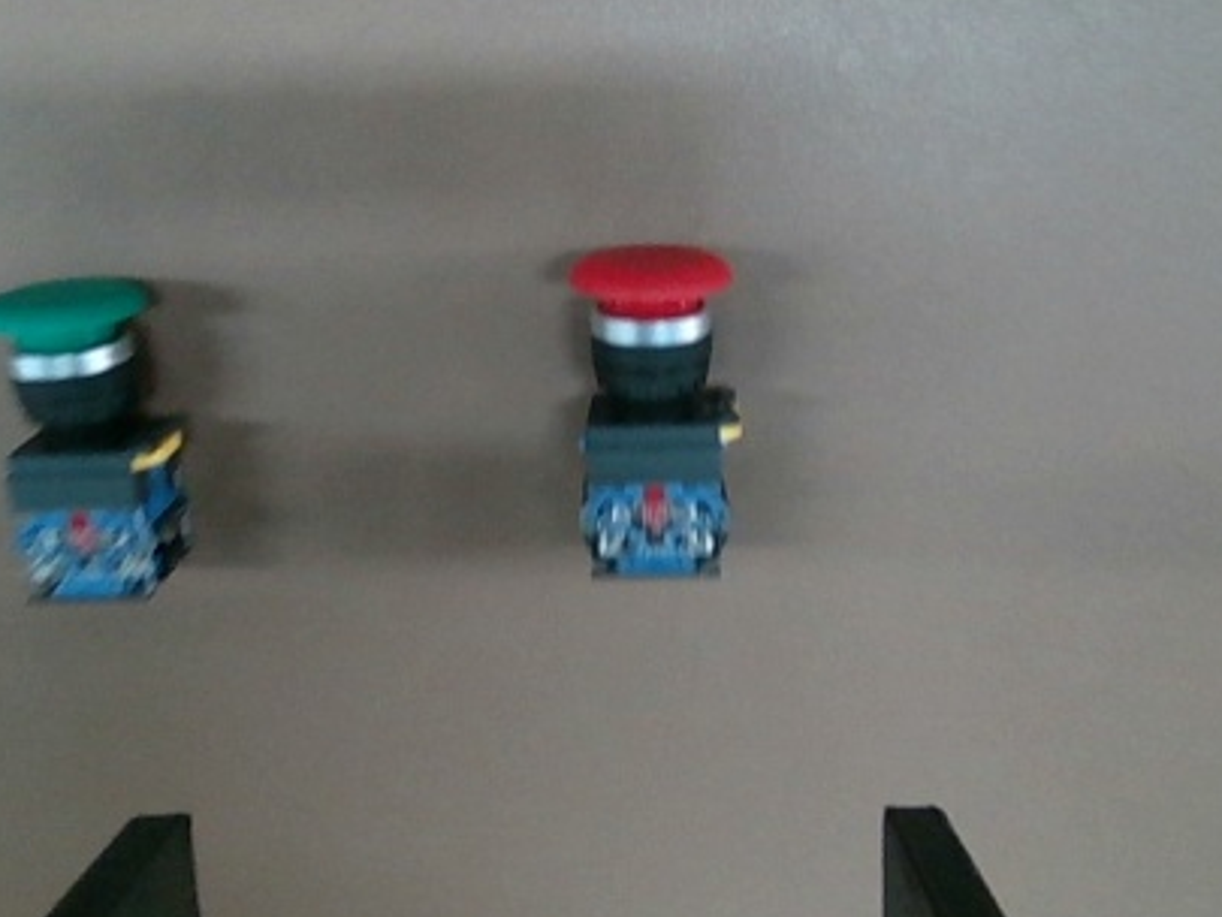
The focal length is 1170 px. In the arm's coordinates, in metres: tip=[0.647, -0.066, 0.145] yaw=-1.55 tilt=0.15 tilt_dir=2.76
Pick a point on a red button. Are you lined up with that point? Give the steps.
Red button: pixel (653, 417)
Going straight down, the gripper lands at: (597, 518)
Offset right in the image ≈ 0.013 m
Offset up in the image ≈ 0.024 m
Image right, in the arm's axes = (cos(yaw), sin(yaw)) = (cos(-1.55), sin(-1.55)) = (0.021, -1.000)
Image up, in the arm's axes = (-sin(yaw), cos(yaw)) = (1.000, 0.021)
Move = offset right × image right + offset up × image up = 0.013 × (0.021, -1.000) + 0.024 × (1.000, 0.021) = (0.024, -0.012) m
Goal = tip + move = (0.647, -0.066) + (0.024, -0.012) = (0.671, -0.078) m
Distance to move = √(0.024² + (-0.012)²) = 0.027 m
Lined up (within 0.02 m)? 0.027 ≥ 0.02, so no
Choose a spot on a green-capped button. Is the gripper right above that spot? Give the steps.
Green-capped button: pixel (76, 435)
Going straight down, the gripper lands at: (597, 518)
Offset right in the image ≈ -0.135 m
Offset up in the image ≈ 0.018 m
Image right, in the arm's axes = (cos(yaw), sin(yaw)) = (cos(-1.55), sin(-1.55)) = (0.021, -1.000)
Image up, in the arm's axes = (-sin(yaw), cos(yaw)) = (1.000, 0.021)
Move = offset right × image right + offset up × image up = -0.135 × (0.021, -1.000) + 0.018 × (1.000, 0.021) = (0.015, 0.135) m
Goal = tip + move = (0.647, -0.066) + (0.015, 0.135) = (0.662, 0.069) m
Distance to move = √(0.015² + 0.135²) = 0.136 m
Lined up (within 0.02 m)? 0.136 ≥ 0.02, so no
